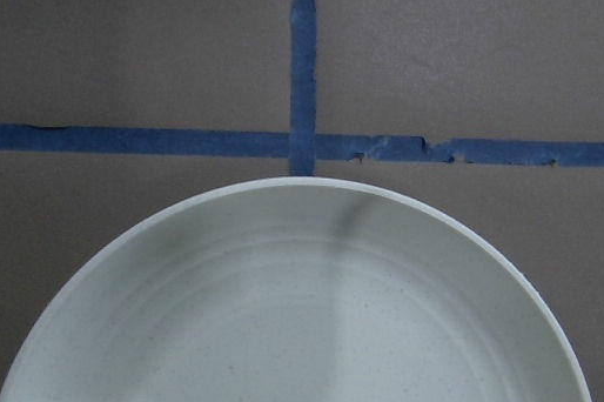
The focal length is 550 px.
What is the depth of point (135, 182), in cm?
20.8
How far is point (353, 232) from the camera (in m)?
0.198
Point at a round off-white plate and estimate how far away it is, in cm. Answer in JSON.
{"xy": [156, 359], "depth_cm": 20.2}
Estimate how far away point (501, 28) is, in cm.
21.8
